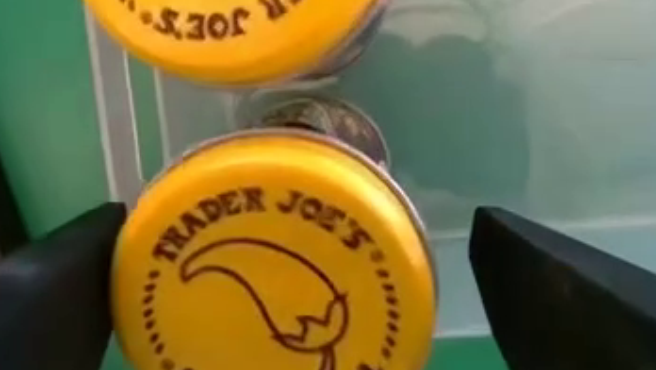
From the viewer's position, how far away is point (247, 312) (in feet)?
0.285

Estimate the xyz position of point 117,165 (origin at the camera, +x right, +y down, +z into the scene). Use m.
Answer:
(-0.070, -0.006, 0.196)

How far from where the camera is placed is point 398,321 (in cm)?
8.7

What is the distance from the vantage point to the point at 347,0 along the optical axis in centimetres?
8.0

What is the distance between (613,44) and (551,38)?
0.017 meters

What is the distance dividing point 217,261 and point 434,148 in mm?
120

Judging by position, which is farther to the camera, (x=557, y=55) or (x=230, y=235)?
(x=557, y=55)

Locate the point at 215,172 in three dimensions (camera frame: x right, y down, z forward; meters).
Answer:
(-0.016, -0.002, 0.084)

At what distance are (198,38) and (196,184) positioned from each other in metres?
0.020

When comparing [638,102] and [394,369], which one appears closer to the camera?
[394,369]

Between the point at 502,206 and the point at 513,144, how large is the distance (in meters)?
0.019

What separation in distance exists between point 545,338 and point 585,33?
0.126m

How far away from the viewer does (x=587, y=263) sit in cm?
9.0

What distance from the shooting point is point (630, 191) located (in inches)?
7.66

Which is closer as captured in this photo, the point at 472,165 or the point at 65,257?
the point at 65,257

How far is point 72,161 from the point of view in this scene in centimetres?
19.7

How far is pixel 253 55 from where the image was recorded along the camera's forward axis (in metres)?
0.081

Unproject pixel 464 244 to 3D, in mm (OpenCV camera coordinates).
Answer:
(41, 18, 199)

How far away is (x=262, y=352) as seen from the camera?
0.289 ft

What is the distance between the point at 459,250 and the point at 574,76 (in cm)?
6.1

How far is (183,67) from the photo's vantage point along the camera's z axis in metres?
0.082
